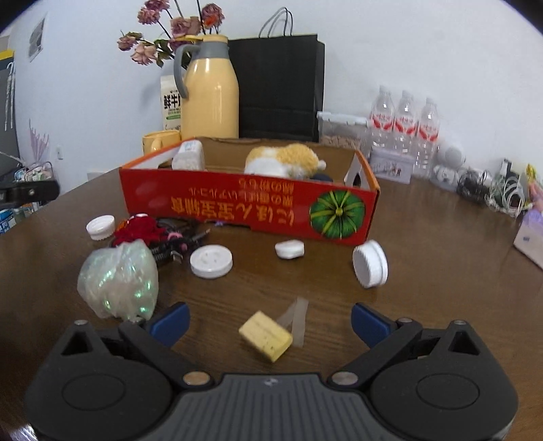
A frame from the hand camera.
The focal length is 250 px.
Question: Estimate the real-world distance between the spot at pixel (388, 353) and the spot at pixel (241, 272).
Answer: 18.0 centimetres.

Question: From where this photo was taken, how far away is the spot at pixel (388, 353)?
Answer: 6.6 centimetres.

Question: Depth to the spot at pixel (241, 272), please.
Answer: 23.4 centimetres.

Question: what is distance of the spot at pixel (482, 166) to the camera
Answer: 50.7 centimetres.

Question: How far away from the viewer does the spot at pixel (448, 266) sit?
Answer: 25.3 centimetres.

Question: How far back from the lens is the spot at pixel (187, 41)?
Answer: 45.0 centimetres.

